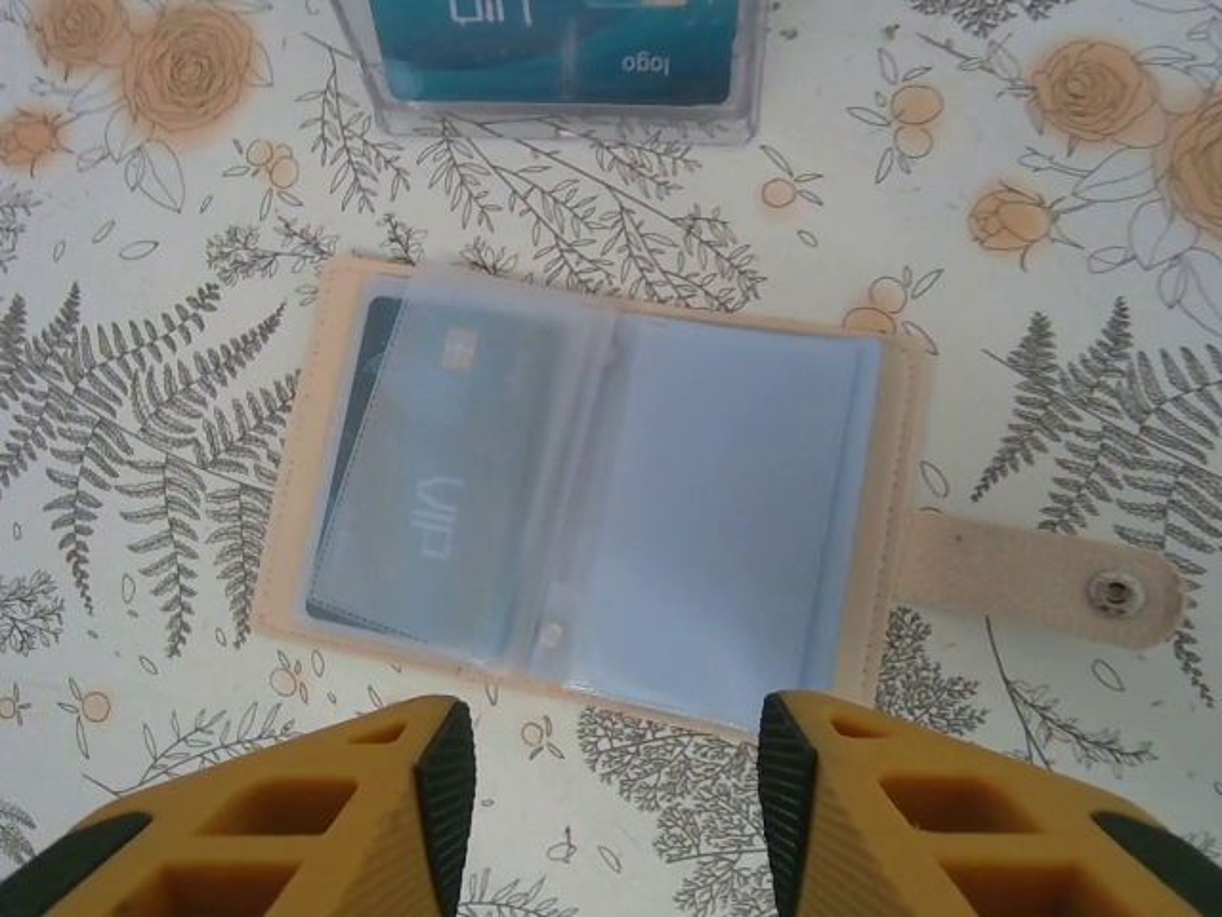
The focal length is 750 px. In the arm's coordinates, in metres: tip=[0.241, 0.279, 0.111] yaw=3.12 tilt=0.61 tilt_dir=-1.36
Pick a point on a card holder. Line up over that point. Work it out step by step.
Card holder: pixel (736, 516)
Where the gripper would land: (673, 646)
Error right in the picture ≈ 0.015 m
Error up in the picture ≈ 0.031 m
Picture right, in the arm's axes = (cos(yaw), sin(yaw)) = (cos(3.12), sin(3.12)) = (-1.000, 0.022)
Picture up, in the arm's axes = (-sin(yaw), cos(yaw)) = (-0.022, -1.000)
Move = error right × picture right + error up × picture up = 0.015 × (-1.000, 0.022) + 0.031 × (-0.022, -1.000) = (-0.016, -0.031) m
Goal = tip + move = (0.241, 0.279) + (-0.016, -0.031) = (0.225, 0.248) m
Distance to move = √((-0.016)² + (-0.031)²) = 0.035 m
Already lined up (within 0.02 m)? 0.035 ≥ 0.02, so no
